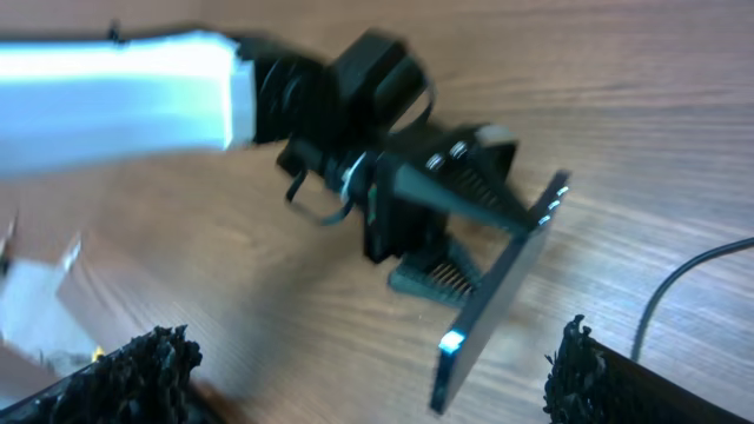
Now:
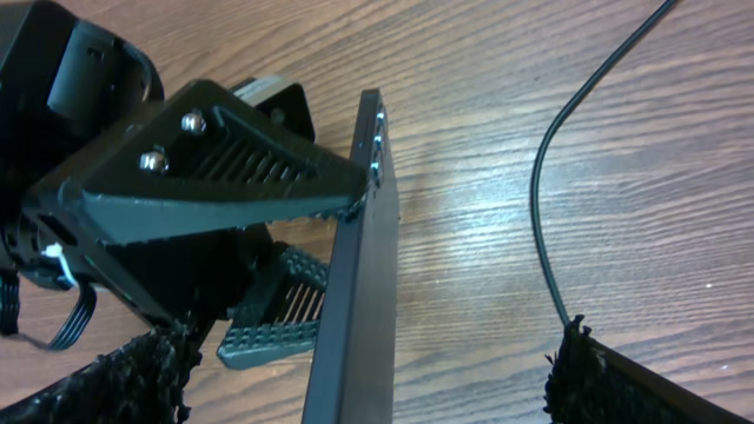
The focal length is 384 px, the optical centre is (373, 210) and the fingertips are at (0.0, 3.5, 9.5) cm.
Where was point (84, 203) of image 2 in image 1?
[400, 167]
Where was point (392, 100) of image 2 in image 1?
[578, 171]
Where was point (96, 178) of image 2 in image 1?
[415, 158]
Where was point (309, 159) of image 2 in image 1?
[507, 197]
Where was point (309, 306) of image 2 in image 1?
[451, 279]
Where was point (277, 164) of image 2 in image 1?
[492, 188]
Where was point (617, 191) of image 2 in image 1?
[739, 335]
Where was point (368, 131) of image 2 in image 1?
[550, 197]
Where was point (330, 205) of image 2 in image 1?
[514, 227]
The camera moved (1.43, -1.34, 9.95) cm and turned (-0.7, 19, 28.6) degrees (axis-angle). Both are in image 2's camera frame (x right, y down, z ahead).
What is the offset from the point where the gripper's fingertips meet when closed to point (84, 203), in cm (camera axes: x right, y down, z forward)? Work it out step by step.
In image 1: (400, 167)
Lens distortion: small
Without the rotation = (400, 167) rotated by (0.7, -19, -28.6) degrees = (249, 185)
Parallax in x = 249 − 84 = 165 px
Pixels from centre = 249 − 373 = -124 px
Depth = (focal length × move right − pixels from centre × move ahead) / parallax = (384 × 1.43 − (-124) × 9.95) / 165 = (549.12 − (-1233.8)) / 165 = 1782.92 / 165 = 10.8 cm
Right of the camera ≈ -8.3 cm
Down from the camera ≈ -0.2 cm
Offset = (right, down, depth) − fingertips = (-8.3, -0.2, 10.8) − (0.0, 3.5, 9.5) = (-8.3, -3.7, 1.3) cm
Would the fingertips close on that exact spot? no
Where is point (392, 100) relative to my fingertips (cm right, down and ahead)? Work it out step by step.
In image 1: (578, 171)
Lens distortion: small
Without the rotation = (578, 171) rotated by (0.7, -19, -28.6) degrees = (400, 115)
Parallax in y = 115 − 100 = 15 px
Pixels from centre = 115 − 210 = -95 px
Depth = (focal length × move down − pixels from centre × move ahead) / parallax = (384 × (-1.34) − (-95) × 9.95) / 15 = (-514.56 − (-945.25)) / 15 = 430.69 / 15 = 28.7 cm
Right of the camera = (x − centre x) × depth / focal length = (392 − 373) × 28.7 / 384 = 1.4 cm
Down from the camera = (y − centre y) × depth / focal length = (100 − 210) × 28.7 / 384 = -8.2 cm
Offset = (right, down, depth) − fingertips = (1.4, -8.2, 28.7) − (0.0, 3.5, 9.5) = (1.4, -11.7, 19.2) cm
Would the fingertips close on that exact spot? no
